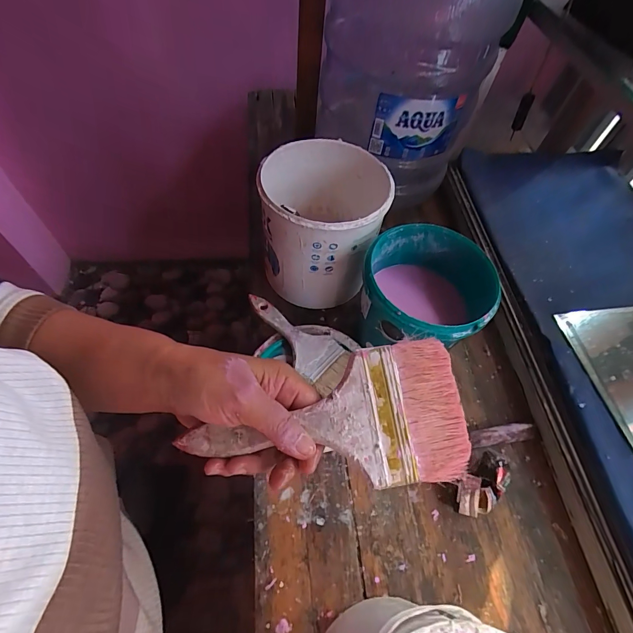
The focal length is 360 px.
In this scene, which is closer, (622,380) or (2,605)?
(2,605)

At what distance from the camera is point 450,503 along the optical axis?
17.57 inches

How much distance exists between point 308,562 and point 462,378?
12.77 inches

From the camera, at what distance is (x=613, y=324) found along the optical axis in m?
0.559

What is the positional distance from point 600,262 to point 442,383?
0.596m

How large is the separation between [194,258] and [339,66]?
935mm

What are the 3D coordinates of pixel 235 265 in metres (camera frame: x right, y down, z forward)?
(-0.301, -0.192, 1.345)

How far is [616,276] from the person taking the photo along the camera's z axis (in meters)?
0.632

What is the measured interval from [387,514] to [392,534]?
0.021 metres

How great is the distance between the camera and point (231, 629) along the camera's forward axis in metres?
0.885

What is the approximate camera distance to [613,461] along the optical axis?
0.426 meters

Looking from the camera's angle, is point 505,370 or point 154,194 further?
point 154,194

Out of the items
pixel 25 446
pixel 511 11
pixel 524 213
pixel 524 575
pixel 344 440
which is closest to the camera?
pixel 25 446

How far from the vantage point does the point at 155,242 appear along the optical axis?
1.358 meters

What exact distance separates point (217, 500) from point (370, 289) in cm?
91.1

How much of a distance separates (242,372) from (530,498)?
437mm

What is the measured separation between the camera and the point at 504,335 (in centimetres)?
55.2

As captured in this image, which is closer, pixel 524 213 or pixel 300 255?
pixel 300 255

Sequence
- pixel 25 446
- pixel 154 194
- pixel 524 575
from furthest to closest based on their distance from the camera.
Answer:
1. pixel 154 194
2. pixel 524 575
3. pixel 25 446

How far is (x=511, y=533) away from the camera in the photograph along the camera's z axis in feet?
1.435

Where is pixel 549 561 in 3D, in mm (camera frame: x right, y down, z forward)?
(274, 288, 423)

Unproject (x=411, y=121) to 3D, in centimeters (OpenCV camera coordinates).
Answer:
(14.3, -29.3, 54.0)

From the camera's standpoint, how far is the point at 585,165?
0.787 metres
